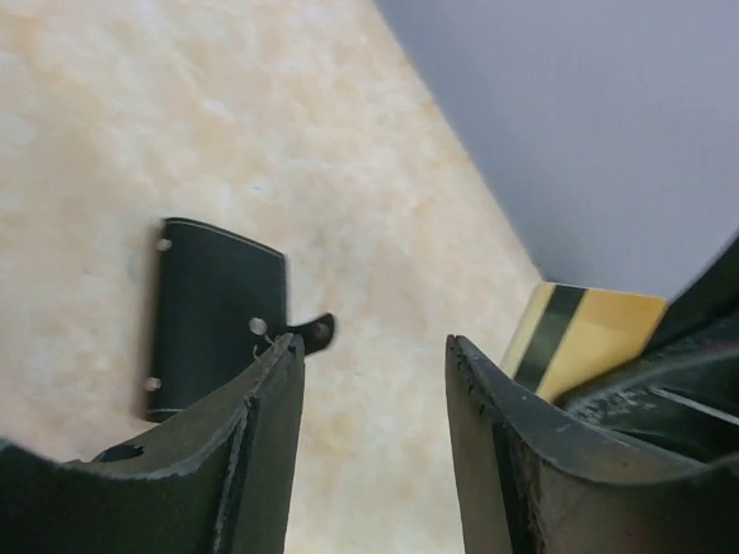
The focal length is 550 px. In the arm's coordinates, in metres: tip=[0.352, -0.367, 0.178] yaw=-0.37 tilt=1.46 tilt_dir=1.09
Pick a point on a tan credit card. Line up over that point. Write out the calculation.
Tan credit card: at (587, 327)
Going straight down, the gripper lands at: (128, 451)
Offset right in the picture ≈ 0.071 m
Offset up in the picture ≈ 0.020 m
Picture right, in the arm's axes = (cos(yaw), sin(yaw)) = (cos(-0.37), sin(-0.37)) = (0.932, -0.362)
Picture up, in the arm's axes = (-sin(yaw), cos(yaw)) = (0.362, 0.932)
Move = offset right · picture right + offset up · picture up = 0.071 · (0.932, -0.362) + 0.020 · (0.362, 0.932) = (0.073, -0.007) m
Goal = tip + move = (0.352, -0.367) + (0.073, -0.007) = (0.425, -0.374) m
Distance to move = √(0.073² + (-0.007)²) = 0.073 m
Lined up before the move (within 0.02 m)? 0.073 ≥ 0.02, so no
